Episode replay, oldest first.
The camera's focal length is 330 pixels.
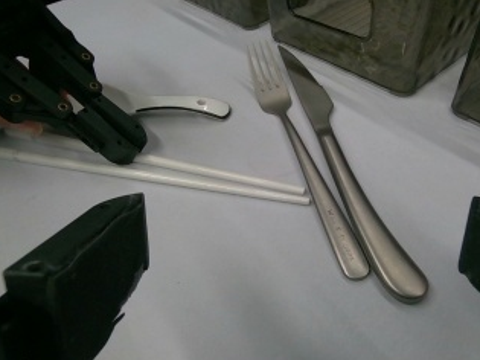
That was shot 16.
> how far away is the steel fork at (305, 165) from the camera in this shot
19.4 cm
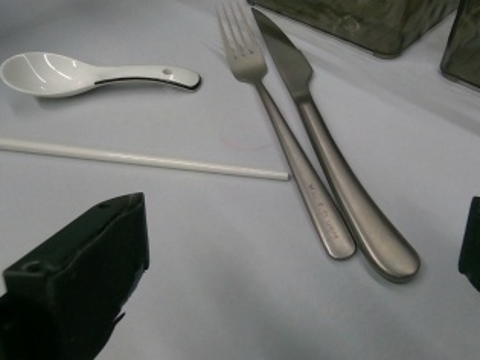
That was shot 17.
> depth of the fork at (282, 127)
18.2 cm
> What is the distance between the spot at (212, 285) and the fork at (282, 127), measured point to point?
9.2 cm
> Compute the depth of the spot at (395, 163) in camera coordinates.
15.5 cm
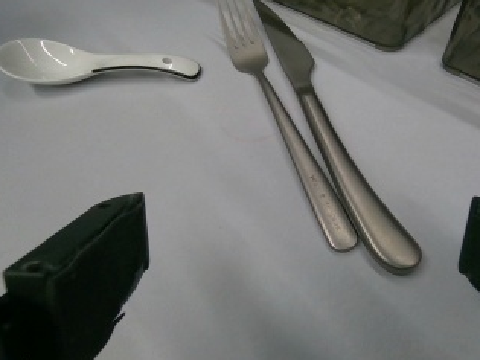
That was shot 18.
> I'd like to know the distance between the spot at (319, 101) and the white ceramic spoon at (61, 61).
18.0 cm
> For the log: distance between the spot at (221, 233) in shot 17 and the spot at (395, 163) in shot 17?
9.0 cm
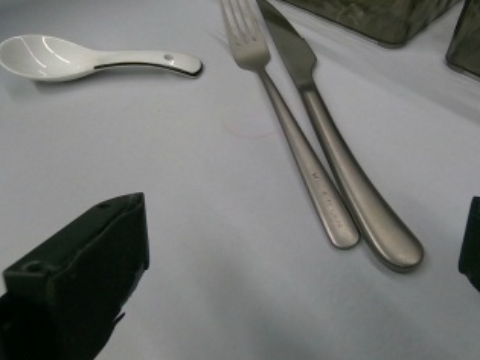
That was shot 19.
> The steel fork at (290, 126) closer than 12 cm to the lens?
no
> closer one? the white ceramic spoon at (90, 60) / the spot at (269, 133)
the spot at (269, 133)
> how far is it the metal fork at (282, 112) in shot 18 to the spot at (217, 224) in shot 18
7.4 cm
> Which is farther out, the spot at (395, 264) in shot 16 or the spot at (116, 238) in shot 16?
the spot at (395, 264) in shot 16
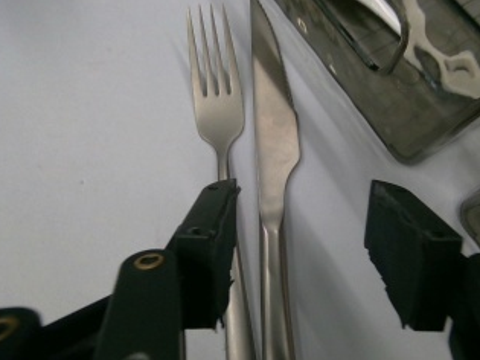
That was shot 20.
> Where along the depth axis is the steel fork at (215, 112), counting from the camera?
16.3 cm
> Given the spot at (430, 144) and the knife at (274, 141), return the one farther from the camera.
the knife at (274, 141)
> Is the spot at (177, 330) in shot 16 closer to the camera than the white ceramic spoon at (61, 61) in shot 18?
yes
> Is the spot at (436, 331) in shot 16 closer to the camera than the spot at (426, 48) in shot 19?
yes
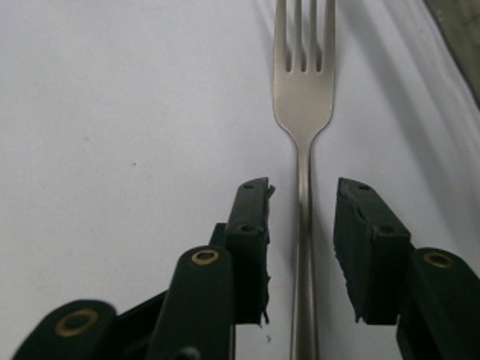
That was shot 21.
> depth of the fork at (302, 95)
12.6 cm
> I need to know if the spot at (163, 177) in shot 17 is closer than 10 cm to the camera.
no
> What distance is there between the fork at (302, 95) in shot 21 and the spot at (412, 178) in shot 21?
5.3 cm
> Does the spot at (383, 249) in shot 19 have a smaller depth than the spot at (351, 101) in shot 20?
yes
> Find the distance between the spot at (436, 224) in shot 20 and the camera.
7.0 cm
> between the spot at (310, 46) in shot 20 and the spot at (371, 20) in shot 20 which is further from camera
the spot at (310, 46) in shot 20
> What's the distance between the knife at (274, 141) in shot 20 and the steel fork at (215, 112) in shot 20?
3.3 cm
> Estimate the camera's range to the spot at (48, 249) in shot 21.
13.4 cm
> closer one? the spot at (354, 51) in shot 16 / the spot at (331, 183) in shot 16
the spot at (331, 183) in shot 16
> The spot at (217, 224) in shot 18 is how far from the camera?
15.2 cm
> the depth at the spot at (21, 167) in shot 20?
16.5 cm
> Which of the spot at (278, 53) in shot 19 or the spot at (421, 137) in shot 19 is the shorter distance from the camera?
the spot at (421, 137) in shot 19
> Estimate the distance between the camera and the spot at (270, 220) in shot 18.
14.8 cm
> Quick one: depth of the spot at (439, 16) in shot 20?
8.8 cm
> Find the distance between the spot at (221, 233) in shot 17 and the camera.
15.2 cm
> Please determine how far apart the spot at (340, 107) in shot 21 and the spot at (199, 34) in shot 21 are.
6.4 cm
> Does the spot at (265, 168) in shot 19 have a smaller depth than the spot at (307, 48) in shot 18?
yes
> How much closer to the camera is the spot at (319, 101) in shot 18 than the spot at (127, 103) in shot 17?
4.4 cm
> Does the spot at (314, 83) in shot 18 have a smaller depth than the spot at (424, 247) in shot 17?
no
